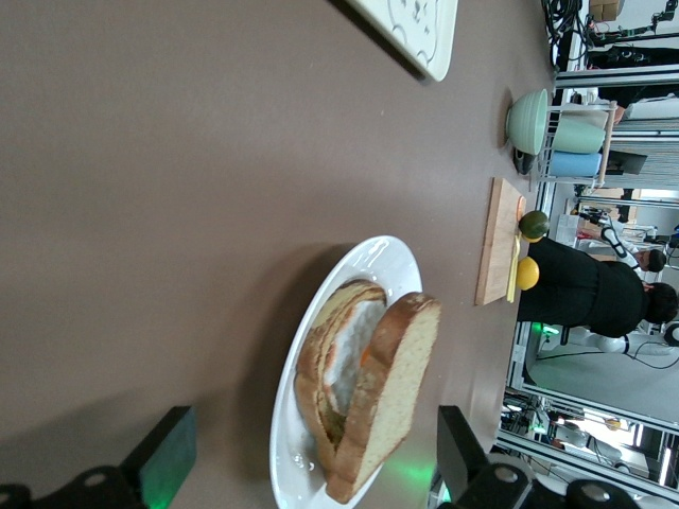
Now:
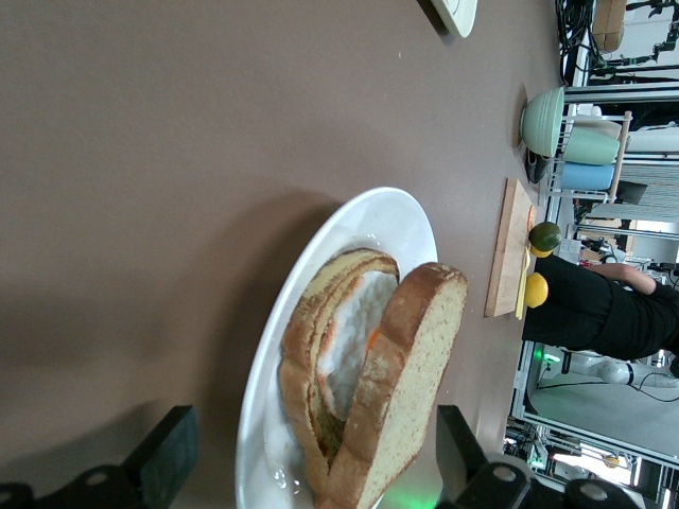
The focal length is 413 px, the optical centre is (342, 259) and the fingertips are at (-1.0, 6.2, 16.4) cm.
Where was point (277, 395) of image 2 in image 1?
[294, 400]
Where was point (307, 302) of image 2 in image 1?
[314, 332]
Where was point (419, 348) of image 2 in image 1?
[399, 363]
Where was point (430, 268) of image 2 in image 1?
[406, 302]
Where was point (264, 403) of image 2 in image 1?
[286, 407]
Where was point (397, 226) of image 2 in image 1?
[385, 260]
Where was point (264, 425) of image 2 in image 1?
[286, 422]
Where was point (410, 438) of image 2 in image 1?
[397, 425]
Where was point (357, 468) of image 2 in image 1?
[355, 452]
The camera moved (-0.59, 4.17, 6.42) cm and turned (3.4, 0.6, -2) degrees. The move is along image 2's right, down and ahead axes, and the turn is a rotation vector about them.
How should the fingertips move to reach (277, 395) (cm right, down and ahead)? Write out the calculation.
Match in image 1: (294, 400)
Lens distortion: small
Without the rotation = (294, 400) rotated by (-3.4, -0.6, 2) degrees = (283, 426)
Disparity in y = 426 - 395 = 31 px
Pixels from centre = 426 - 259 = 167 px
Depth = (focal length * move down - pixels from centre * move ahead) / disparity = (413 * 4.17 - 167 * 6.42) / 31 = (1722.21 - 1072.14) / 31 = 650.07 / 31 = 21.0 cm
Right of the camera = (x - centre x) * depth / focal length = (277 - 342) * 21.0 / 413 = -3.3 cm
Down from the camera = (y - centre y) * depth / focal length = (395 - 259) * 21.0 / 413 = 6.9 cm
Offset = (right, down, depth) - fingertips = (-3.3, 6.9, 21.0) - (-1.0, 6.2, 16.4) = (-2.3, 0.7, 4.6) cm
Is that point where the fingertips would close? no
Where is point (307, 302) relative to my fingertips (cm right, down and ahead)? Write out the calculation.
Match in image 1: (314, 332)
Lens distortion: small
Without the rotation = (314, 332) rotated by (-3.4, -0.6, 2) degrees = (306, 357)
Disparity in y = 357 - 302 = 55 px
Pixels from centre = 357 - 259 = 98 px
Depth = (focal length * move down - pixels from centre * move ahead) / disparity = (413 * 4.17 - 98 * 6.42) / 55 = (1722.21 - 629.16) / 55 = 1093.05 / 55 = 19.9 cm
Right of the camera = (x - centre x) * depth / focal length = (307 - 342) * 19.9 / 413 = -1.7 cm
Down from the camera = (y - centre y) * depth / focal length = (302 - 259) * 19.9 / 413 = 2.1 cm
Offset = (right, down, depth) - fingertips = (-1.7, 2.1, 19.9) - (-1.0, 6.2, 16.4) = (-0.7, -4.1, 3.5) cm
Is that point where the fingertips would close? no
